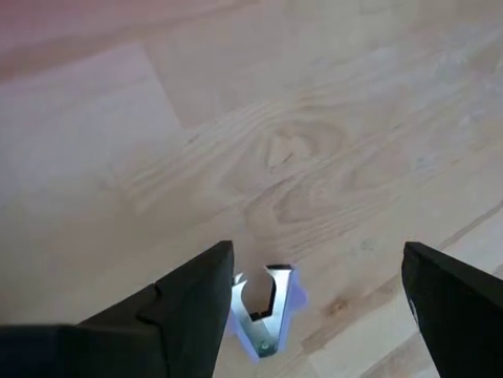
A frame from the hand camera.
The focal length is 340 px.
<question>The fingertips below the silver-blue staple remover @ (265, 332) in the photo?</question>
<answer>No</answer>
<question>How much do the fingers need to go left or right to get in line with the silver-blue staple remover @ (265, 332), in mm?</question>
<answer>21 millimeters to the left</answer>
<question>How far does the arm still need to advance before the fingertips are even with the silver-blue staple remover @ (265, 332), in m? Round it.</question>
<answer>Approx. 0.05 meters</answer>
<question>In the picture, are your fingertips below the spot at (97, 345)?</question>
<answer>No</answer>
